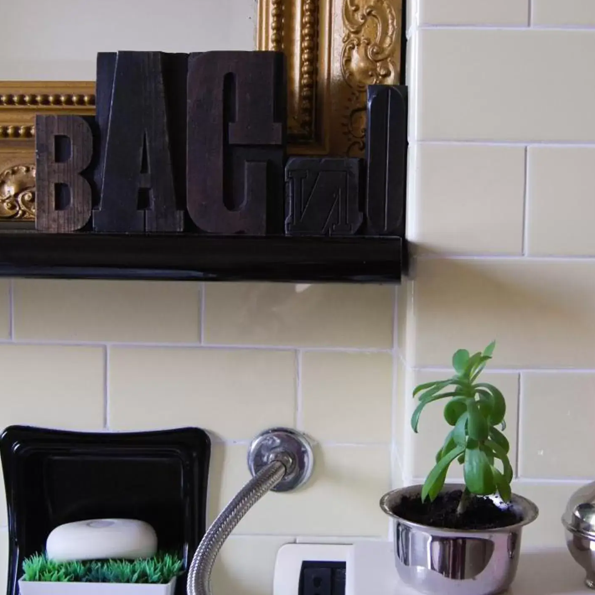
1. From the camera, how far is the point at <570, 70>? I need it in millimeters.
approximately 747 millimetres
2. Please report the distance between the lens and the point at <39, 430>. I need it in millimeters.
approximately 881 millimetres
3. Please tell me the depth of the wooden letter block at <233, 138> as seen from the camera. I need it in millimeters.
approximately 796 millimetres
4. Looking at this photo, would you say the black ceramic soap dish at <105, 492> is nearer to the camera than the point at <566, 176>? (yes/no)
no
5. i need the depth for the artificial green grass mat at <104, 570>
I need it in millimeters.
approximately 848 millimetres
6. What's the distance between the black ceramic soap dish at <105, 492> and the artificial green grass mat at <104, 570>? I need it in millimeters.
approximately 68 millimetres
